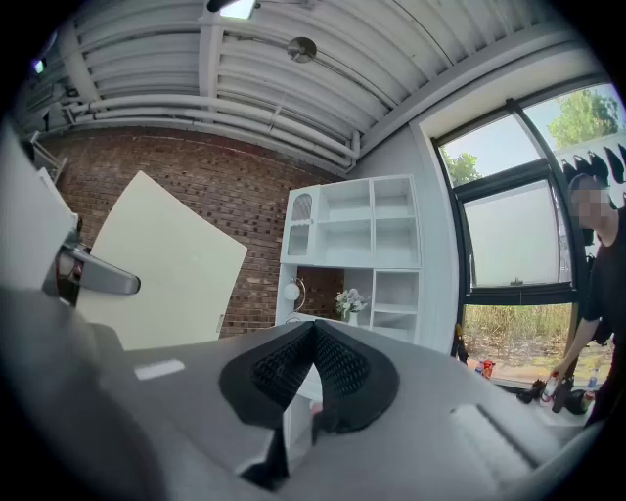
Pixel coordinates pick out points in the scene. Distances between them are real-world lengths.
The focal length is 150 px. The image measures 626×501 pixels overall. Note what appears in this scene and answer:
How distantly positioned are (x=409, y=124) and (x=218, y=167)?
6.192ft

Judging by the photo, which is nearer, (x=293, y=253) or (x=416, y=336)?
(x=416, y=336)

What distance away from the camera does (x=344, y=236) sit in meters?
1.189

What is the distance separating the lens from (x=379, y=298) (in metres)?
1.099

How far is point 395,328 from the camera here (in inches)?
37.20

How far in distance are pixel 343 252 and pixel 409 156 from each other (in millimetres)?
1056

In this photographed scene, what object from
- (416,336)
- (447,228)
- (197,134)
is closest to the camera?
(416,336)

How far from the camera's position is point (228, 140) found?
119.6cm

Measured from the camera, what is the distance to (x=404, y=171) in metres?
1.093

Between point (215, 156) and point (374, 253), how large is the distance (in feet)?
5.398

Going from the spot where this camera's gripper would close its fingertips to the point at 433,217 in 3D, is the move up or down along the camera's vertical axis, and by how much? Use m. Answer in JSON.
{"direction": "up", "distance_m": 0.267}

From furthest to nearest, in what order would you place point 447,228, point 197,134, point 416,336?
1. point 197,134
2. point 447,228
3. point 416,336

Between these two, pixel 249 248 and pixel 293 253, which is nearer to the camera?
pixel 293 253

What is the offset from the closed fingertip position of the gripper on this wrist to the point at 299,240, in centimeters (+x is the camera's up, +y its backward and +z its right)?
(11.4, -97.4, -11.0)

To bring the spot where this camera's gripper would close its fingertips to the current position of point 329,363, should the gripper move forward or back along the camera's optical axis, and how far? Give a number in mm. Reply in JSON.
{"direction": "back", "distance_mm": 25}

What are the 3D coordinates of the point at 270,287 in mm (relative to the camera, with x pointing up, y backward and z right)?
(-349, -1270, -407)

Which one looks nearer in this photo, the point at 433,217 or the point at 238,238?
the point at 433,217

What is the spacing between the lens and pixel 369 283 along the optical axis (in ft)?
4.468

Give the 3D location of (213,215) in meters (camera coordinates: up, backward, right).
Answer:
(0.282, -1.104, -0.877)

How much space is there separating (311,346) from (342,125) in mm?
2016

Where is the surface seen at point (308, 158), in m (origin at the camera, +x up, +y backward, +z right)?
(1.046, -1.543, -0.081)

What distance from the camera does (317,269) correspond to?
59.57 inches

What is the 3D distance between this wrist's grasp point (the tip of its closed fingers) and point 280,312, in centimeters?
105.2

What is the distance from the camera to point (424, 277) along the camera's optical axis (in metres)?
0.843

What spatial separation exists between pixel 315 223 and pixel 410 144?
1161mm

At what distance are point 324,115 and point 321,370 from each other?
6.442 ft

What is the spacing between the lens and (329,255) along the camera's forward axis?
4.002ft
